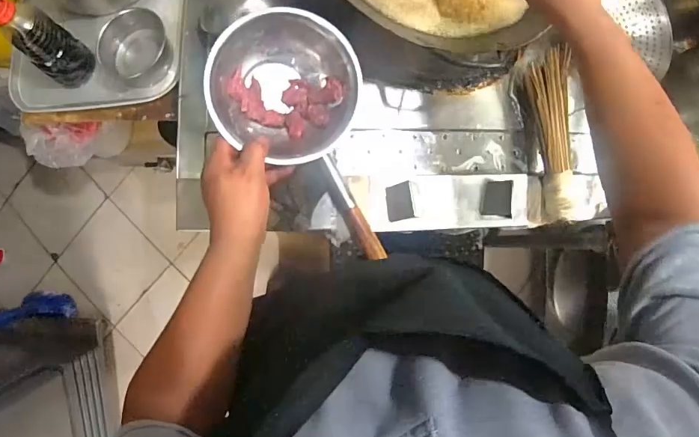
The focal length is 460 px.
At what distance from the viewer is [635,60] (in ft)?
1.063

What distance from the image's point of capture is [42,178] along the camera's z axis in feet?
4.060

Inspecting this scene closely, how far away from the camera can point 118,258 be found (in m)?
1.327

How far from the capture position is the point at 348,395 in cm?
26.9

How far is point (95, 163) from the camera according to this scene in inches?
50.98

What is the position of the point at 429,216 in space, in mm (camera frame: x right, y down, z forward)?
(118, -2, 678)

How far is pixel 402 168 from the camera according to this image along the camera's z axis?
2.320ft

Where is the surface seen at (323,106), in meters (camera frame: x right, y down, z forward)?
(-0.029, -0.132, 0.531)

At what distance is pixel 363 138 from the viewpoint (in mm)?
708

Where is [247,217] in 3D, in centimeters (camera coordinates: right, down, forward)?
(-9.5, 0.0, 42.5)

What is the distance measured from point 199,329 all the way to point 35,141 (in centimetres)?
65.8

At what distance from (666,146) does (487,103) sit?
45.4 cm

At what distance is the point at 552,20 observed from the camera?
0.380 m

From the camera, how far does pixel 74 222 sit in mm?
1265
